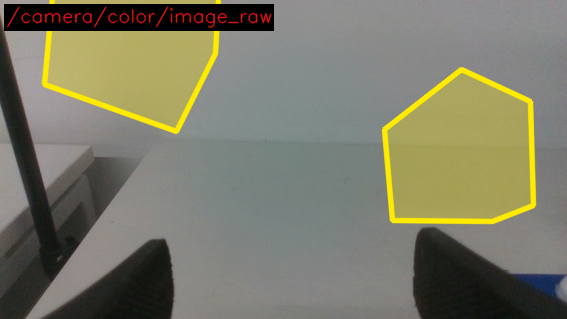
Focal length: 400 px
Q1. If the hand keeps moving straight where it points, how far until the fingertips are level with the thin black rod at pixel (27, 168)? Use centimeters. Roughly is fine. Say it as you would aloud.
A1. thirty centimetres

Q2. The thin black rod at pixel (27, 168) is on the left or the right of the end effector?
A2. left

